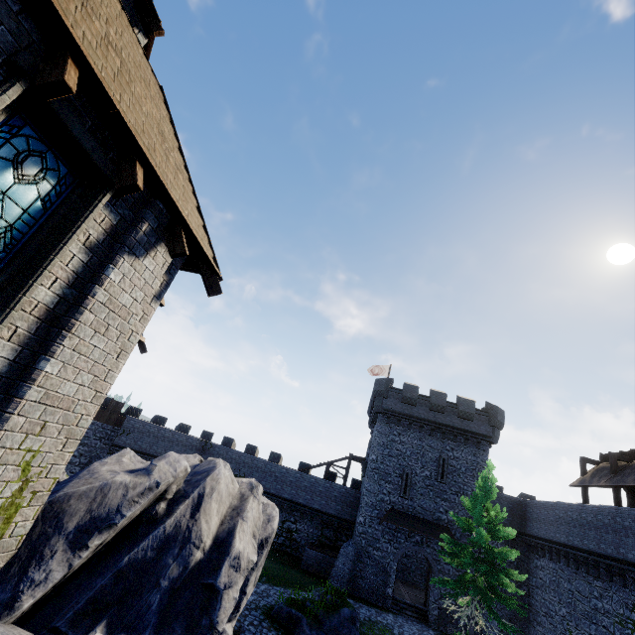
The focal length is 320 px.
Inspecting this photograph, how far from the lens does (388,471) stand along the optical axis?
91.6 ft

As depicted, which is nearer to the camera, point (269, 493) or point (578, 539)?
point (578, 539)

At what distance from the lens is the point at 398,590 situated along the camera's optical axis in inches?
1053

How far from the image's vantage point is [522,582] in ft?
84.6

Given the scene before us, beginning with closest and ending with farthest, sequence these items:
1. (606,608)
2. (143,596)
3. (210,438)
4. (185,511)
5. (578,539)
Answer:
1. (143,596)
2. (185,511)
3. (606,608)
4. (578,539)
5. (210,438)

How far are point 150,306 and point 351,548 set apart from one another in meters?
27.6

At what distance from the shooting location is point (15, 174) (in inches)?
144

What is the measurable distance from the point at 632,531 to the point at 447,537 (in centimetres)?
937

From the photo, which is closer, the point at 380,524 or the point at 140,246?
the point at 140,246

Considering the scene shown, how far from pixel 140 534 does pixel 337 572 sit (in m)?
24.9

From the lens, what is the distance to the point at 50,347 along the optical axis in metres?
4.14

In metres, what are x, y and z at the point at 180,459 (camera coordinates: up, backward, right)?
(-3.01, -6.72, -2.91)

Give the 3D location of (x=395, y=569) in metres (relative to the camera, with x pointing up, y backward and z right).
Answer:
(-19.48, -24.59, 6.03)

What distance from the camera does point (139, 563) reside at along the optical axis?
5418 mm

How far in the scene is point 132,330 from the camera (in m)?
5.63

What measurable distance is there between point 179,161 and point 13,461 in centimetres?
580

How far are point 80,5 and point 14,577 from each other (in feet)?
24.1

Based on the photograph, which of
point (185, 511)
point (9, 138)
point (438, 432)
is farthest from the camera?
point (438, 432)

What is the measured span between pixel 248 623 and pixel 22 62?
19126mm

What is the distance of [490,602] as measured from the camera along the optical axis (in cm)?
1593

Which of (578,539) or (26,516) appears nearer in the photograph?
(26,516)

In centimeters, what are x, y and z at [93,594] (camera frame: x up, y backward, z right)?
(-432, -494, -348)

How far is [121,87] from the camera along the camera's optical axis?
4355 millimetres
